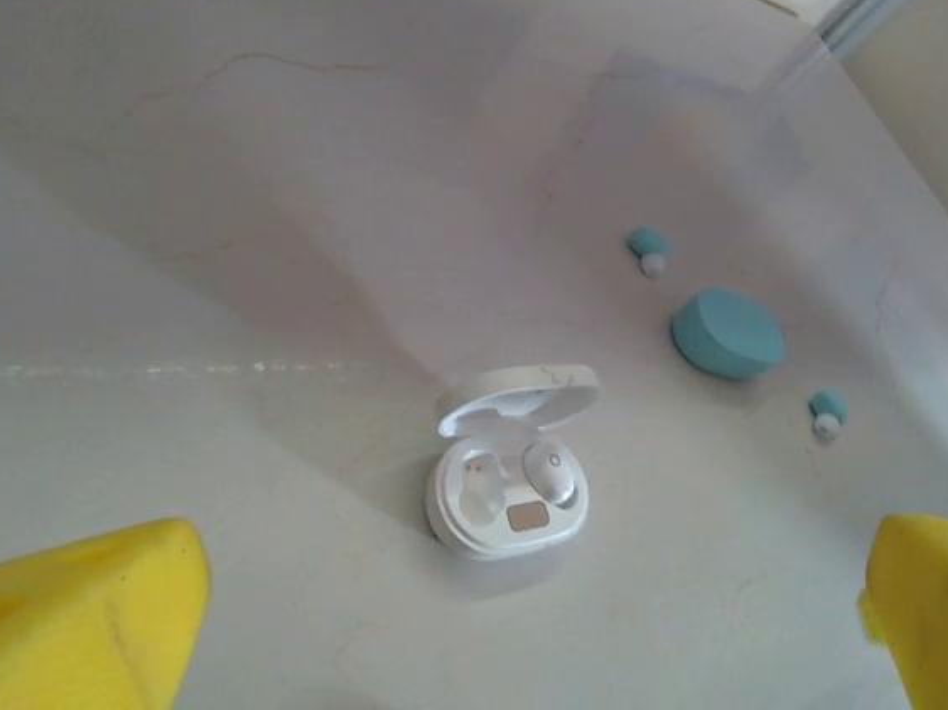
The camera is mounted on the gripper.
Between the white plastic earbud located at <545, 461> and the white charging case located at <488, 515>, how far is it?
Answer: 2.8cm.
Tell me how wide the white plastic earbud located at <545, 461> is.
Answer: 2.1cm.
If I'm looking through this camera, how far away is the white charging case?
Answer: 21.1cm.
What distance separates the white plastic earbud located at <545, 461> from the camera?
Answer: 22.6cm.
